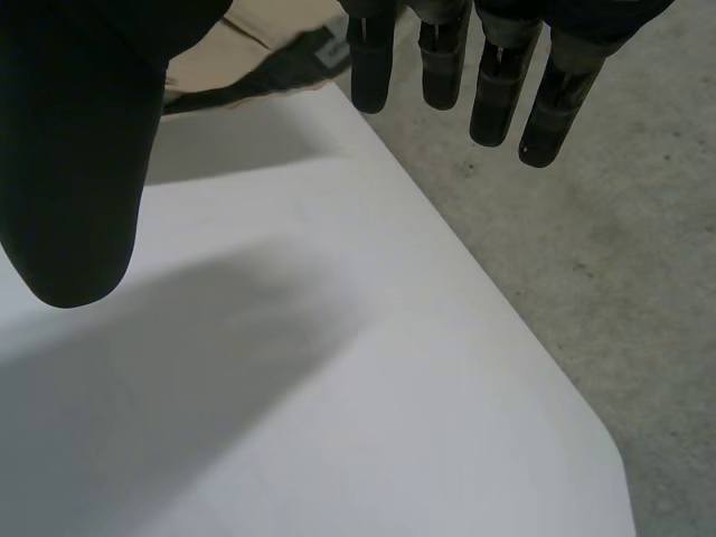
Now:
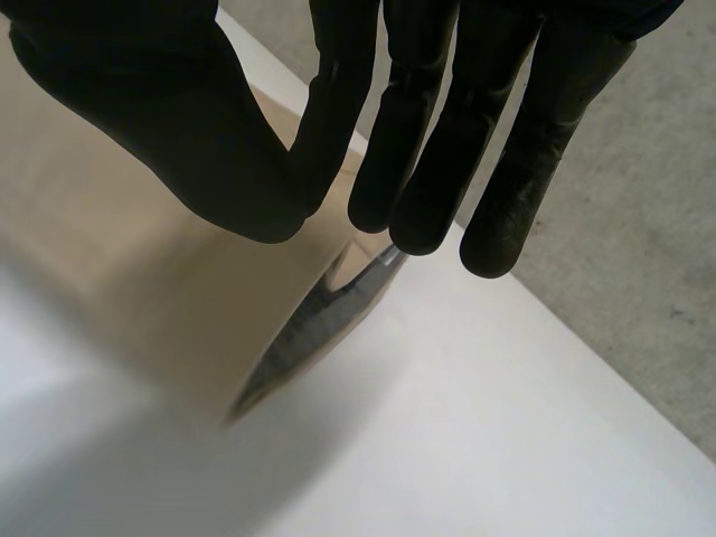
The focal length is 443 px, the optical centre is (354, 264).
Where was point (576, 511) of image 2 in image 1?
[437, 408]
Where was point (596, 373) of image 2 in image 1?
[499, 312]
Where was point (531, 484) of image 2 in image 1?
[399, 380]
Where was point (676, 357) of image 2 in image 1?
[572, 306]
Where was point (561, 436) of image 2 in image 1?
[442, 351]
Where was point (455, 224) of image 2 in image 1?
[393, 157]
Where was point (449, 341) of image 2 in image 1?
[350, 250]
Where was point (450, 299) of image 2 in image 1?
[364, 217]
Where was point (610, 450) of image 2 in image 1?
[489, 372]
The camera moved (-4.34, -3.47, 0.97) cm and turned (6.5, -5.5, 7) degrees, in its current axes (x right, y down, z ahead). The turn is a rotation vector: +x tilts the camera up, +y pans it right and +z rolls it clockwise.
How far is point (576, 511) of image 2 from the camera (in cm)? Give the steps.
Match in image 1: (437, 408)
Lens distortion: small
With the camera's turn undone = (437, 408) rotated by (-6.5, 5.5, -7) degrees = (508, 455)
Parallax in x = 508 - 576 = -68 px
Pixels from centre = 508 - 354 = 154 px
Depth = (focal length * move right - pixels from centre * move ahead) / parallax = (443 * (-4.34) - 154 * 0.97) / (-68) = (-1922.62 - 149.38) / (-68) = -2072 / (-68) = 30.5 cm
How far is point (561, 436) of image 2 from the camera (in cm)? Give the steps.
Match in image 1: (442, 351)
Lens distortion: small
With the camera's turn undone = (442, 351) rotated by (-6.5, 5.5, -7) degrees = (504, 393)
Parallax in x = 504 - 561 = -57 px
Pixels from centre = 504 - 354 = 150 px
Depth = (focal length * move right - pixels from centre * move ahead) / parallax = (443 * (-4.34) - 150 * 0.97) / (-57) = (-1922.62 - 145.5) / (-57) = -2068.12 / (-57) = 36.3 cm
